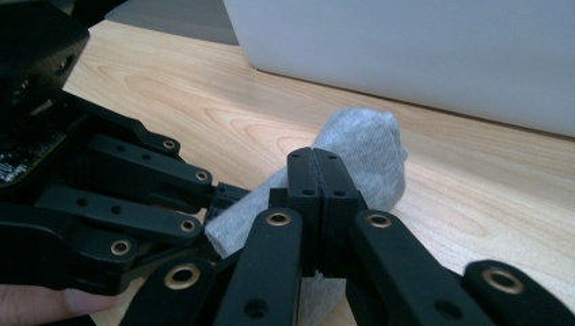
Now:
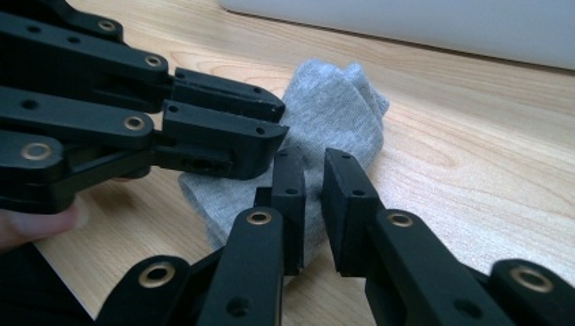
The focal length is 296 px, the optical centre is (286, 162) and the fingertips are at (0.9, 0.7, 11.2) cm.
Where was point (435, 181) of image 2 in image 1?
[471, 251]
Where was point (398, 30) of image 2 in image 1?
[420, 95]
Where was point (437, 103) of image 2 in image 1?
[465, 170]
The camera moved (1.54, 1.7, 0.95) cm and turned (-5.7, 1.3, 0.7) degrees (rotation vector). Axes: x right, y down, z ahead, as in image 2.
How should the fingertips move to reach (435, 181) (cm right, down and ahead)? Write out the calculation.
Same point in image 1: (471, 251)
Lens distortion: small
With the camera's turn undone = (471, 251) rotated by (5.7, -1.3, -0.7) degrees = (458, 217)
Parallax in y = 217 - 181 = 36 px
Pixels from centre = 217 - 162 = 55 px
Depth = (focal length · move down - pixels from centre · move ahead) / parallax = (296 · 1.7 - 55 · 0.95) / 36 = (503.2 - 52.25) / 36 = 450.95 / 36 = 12.5 cm
Right of the camera = (x - centre x) · depth / focal length = (435 - 286) · 12.5 / 296 = 6.3 cm
Down from the camera = (y - centre y) · depth / focal length = (181 - 162) · 12.5 / 296 = 0.8 cm
Offset = (right, down, depth) - fingertips = (6.3, 0.8, 12.5) - (0.9, 0.7, 11.2) = (5.4, 0.1, 1.3) cm
Between the fingers? no
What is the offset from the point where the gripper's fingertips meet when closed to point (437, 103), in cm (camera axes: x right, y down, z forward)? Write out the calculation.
Same point in image 1: (465, 170)
Lens distortion: small
With the camera's turn undone = (465, 170) rotated by (5.7, -1.3, -0.7) degrees = (456, 138)
Parallax in y = 138 - 103 = 35 px
Pixels from centre = 138 - 162 = -24 px
Depth = (focal length · move down - pixels from centre · move ahead) / parallax = (296 · 1.7 - (-24) · 0.95) / 35 = (503.2 - (-22.8)) / 35 = 526 / 35 = 15.0 cm
Right of the camera = (x - centre x) · depth / focal length = (437 - 286) · 15.0 / 296 = 7.7 cm
Down from the camera = (y - centre y) · depth / focal length = (103 - 162) · 15.0 / 296 = -3.0 cm
Offset = (right, down, depth) - fingertips = (7.7, -3.0, 15.0) - (0.9, 0.7, 11.2) = (6.8, -3.7, 3.8) cm
Between the fingers? no
